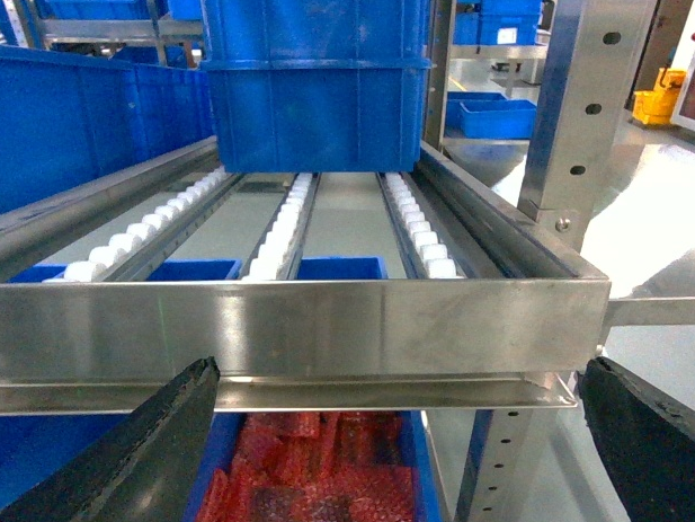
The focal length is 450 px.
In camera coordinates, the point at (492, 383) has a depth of 30.4 cm.
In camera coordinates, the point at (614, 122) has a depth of 34.5 cm.
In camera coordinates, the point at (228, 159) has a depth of 73.8 cm.
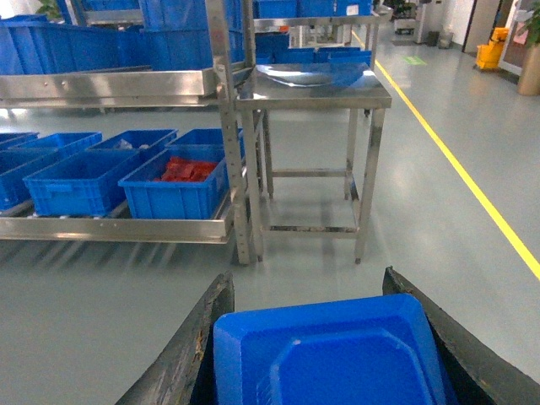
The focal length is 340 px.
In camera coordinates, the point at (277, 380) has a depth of 6.2 cm.
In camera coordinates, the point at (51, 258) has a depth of 170.9 cm.
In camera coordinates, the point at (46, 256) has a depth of 172.3 cm.
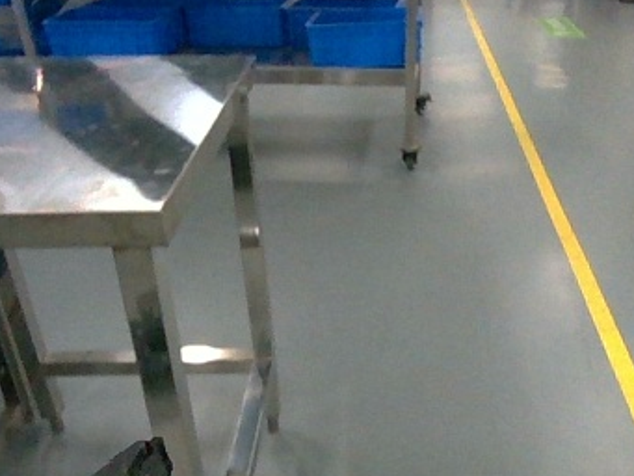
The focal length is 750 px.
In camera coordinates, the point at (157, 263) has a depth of 74.2 cm.
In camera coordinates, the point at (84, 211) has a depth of 71.8 cm.
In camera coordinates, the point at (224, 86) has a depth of 111.2 cm.
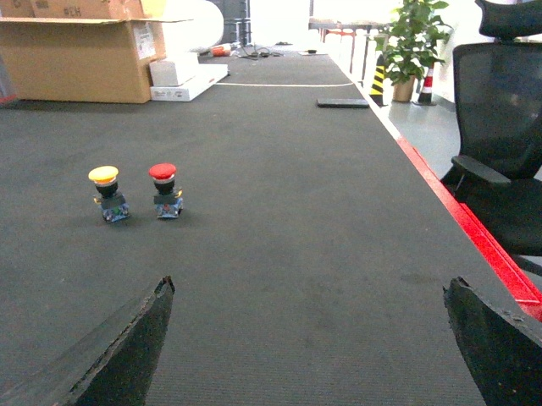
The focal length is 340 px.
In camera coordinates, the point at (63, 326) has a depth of 34.6 cm.
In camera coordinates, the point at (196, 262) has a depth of 43.5 cm.
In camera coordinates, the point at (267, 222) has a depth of 51.9 cm.
